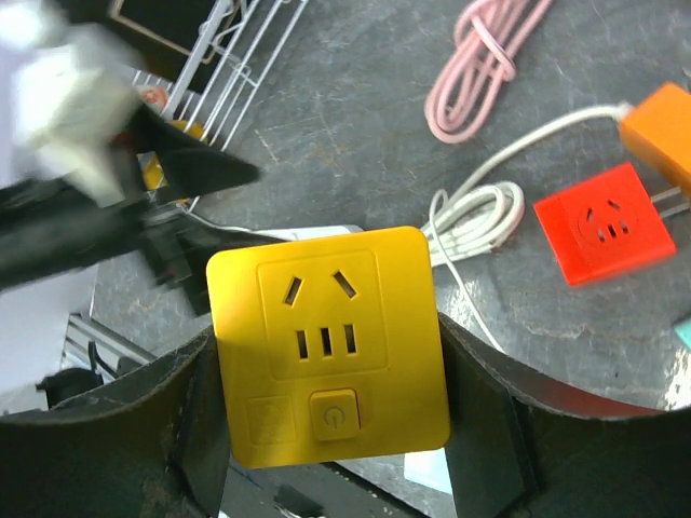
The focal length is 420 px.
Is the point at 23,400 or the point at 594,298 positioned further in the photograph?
the point at 23,400

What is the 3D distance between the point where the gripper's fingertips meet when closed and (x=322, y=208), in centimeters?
31.4

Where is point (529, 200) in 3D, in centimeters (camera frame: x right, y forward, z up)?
(14.7, 33.2, 4.7)

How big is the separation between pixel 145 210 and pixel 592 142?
0.312 meters

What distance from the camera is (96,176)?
0.723 ft

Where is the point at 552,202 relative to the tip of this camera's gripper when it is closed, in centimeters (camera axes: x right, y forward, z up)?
(13.5, 11.9, 5.8)

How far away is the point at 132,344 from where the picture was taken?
2.137 ft

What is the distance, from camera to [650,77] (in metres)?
0.293

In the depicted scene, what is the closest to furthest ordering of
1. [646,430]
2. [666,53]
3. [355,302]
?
1. [646,430]
2. [355,302]
3. [666,53]

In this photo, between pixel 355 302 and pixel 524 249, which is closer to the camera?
pixel 355 302

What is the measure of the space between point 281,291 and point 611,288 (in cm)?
27.6

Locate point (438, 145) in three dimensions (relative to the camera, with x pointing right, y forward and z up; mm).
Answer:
(86, 382, 104)

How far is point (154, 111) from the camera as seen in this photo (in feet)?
0.931

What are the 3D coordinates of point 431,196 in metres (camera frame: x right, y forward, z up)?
(0.079, 0.381, 0.057)

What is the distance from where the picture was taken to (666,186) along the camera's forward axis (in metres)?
0.279

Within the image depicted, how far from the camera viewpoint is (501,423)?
3.11 inches

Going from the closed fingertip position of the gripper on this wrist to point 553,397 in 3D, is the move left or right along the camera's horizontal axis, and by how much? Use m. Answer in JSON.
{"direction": "right", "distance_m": 0.039}

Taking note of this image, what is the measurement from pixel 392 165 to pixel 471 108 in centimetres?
8.8

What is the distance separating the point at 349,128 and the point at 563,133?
0.678ft

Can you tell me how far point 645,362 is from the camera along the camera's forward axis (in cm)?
28.0

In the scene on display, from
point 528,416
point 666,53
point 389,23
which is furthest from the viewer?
point 389,23

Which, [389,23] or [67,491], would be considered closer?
[67,491]

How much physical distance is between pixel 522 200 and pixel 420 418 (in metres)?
0.237

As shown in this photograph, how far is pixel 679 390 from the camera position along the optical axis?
26.9cm

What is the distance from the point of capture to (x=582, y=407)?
0.217 ft

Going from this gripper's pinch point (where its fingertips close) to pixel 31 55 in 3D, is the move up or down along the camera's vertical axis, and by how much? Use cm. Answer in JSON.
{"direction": "up", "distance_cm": 11.5}

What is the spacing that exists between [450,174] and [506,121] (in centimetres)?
6.2
